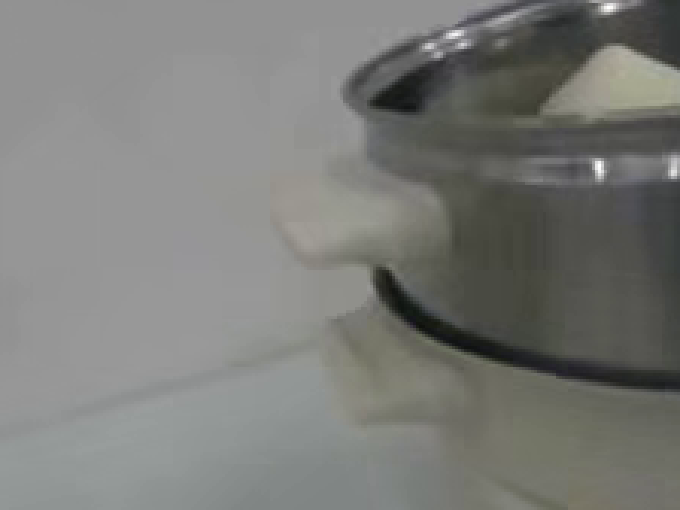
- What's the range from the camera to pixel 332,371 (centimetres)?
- 37.5 cm
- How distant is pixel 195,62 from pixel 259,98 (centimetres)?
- 4.6 cm
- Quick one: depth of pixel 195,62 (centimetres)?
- 62.7 cm
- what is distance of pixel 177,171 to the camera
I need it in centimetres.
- 64.5 cm
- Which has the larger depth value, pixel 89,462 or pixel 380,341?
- Pixel 89,462
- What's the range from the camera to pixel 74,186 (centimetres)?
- 63.3 cm
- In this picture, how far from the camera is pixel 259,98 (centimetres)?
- 64.3 cm
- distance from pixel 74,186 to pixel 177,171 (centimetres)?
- 6.7 cm
